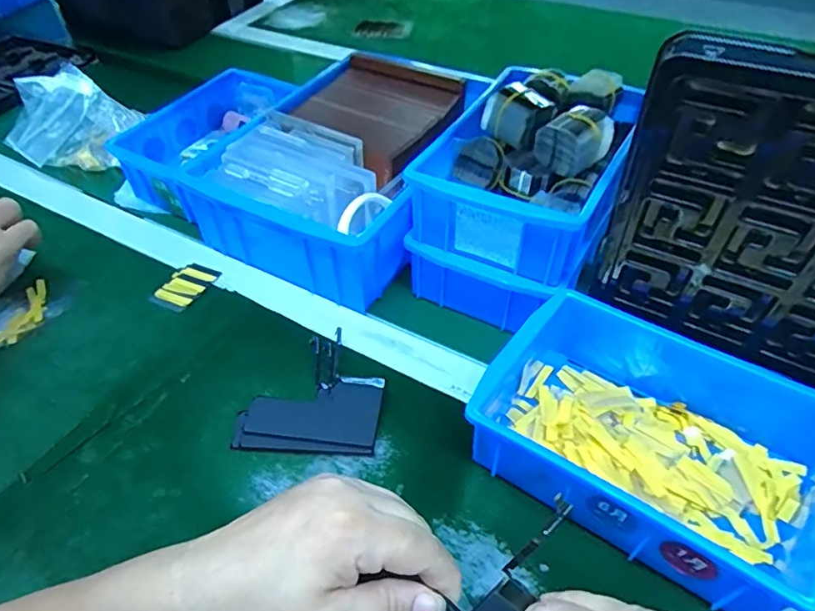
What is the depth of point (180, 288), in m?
0.505
